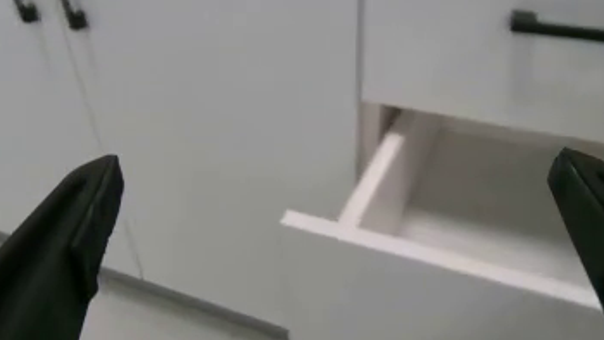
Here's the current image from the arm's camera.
the surface at (194, 216) depth from viewpoint: 31 in
depth at the surface at (171, 218): 32 in
the surface at (254, 297) depth estimate: 33 in
real distance the surface at (409, 111) to the surface at (558, 244): 9 in
Distance (the surface at (354, 327), the surface at (171, 218)): 16 in
viewer distance to the surface at (354, 327): 18 in
distance from camera to the surface at (409, 111): 24 in
